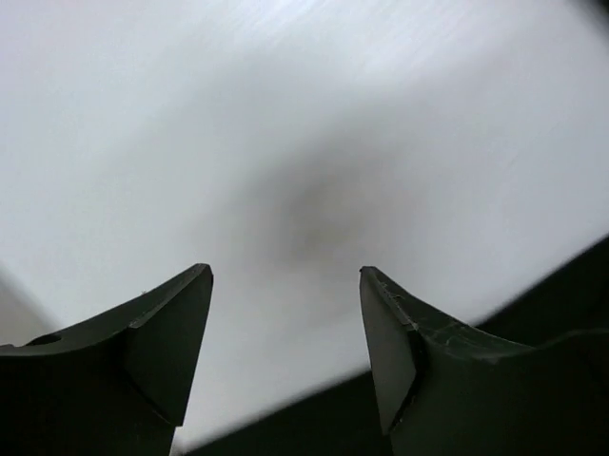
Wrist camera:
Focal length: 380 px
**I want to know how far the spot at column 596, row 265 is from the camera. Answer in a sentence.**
The z-distance from the camera to the spot at column 596, row 265 is 27.6 centimeters.

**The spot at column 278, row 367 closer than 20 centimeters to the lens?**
no

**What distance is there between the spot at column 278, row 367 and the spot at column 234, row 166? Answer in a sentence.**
A straight line from the spot at column 278, row 367 to the spot at column 234, row 166 would be 19.4 centimeters long.

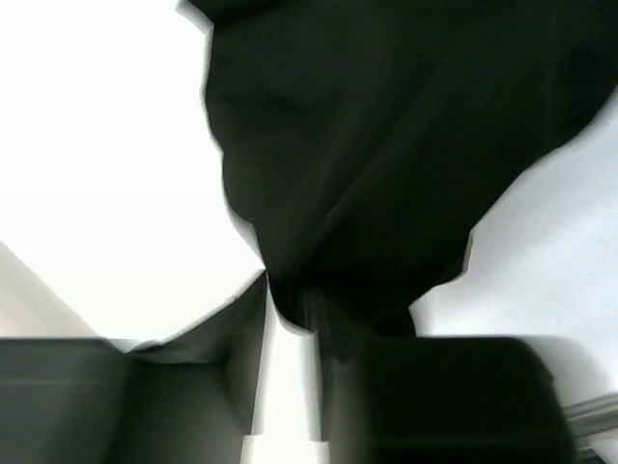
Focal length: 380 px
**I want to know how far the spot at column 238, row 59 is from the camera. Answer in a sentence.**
The z-distance from the camera to the spot at column 238, row 59 is 24.1 centimeters.

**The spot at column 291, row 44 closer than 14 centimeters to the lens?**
no

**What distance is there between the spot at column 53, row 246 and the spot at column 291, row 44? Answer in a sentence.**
A straight line from the spot at column 53, row 246 to the spot at column 291, row 44 would be 33.8 centimeters long.

